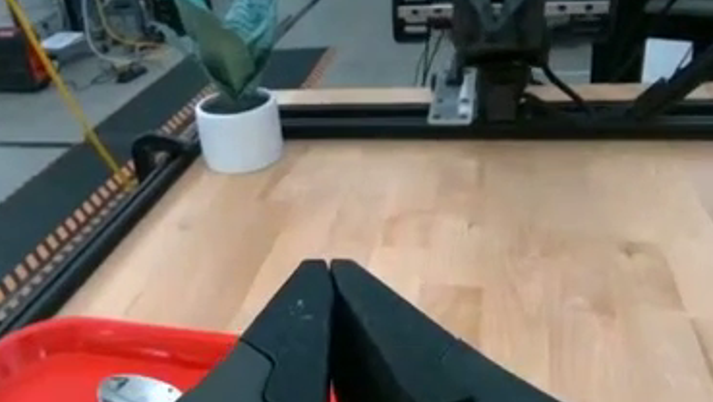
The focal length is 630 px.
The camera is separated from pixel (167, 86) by 3.790 m.
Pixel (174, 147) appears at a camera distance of 0.757 m.
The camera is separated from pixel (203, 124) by 0.726 m.
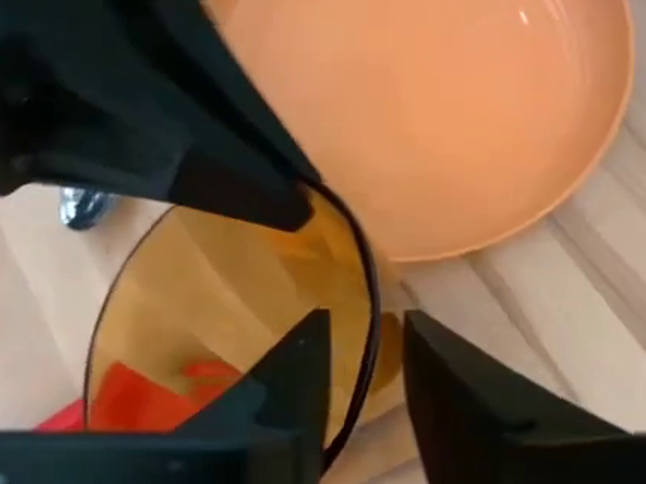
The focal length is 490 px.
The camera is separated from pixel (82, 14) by 0.104 m.
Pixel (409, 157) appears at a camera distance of 0.297 m.
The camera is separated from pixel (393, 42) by 0.314 m.
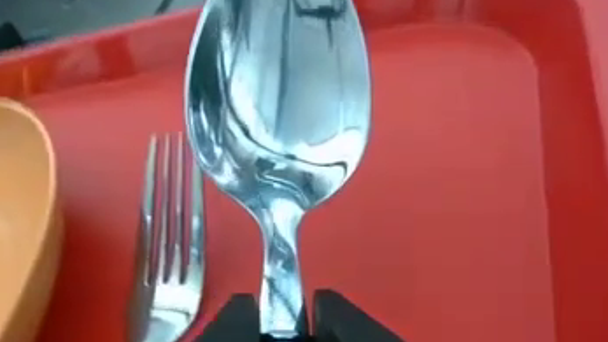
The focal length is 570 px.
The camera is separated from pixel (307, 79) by 0.122 m.
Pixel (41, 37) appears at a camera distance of 2.931 m.
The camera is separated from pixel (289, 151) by 0.117 m.
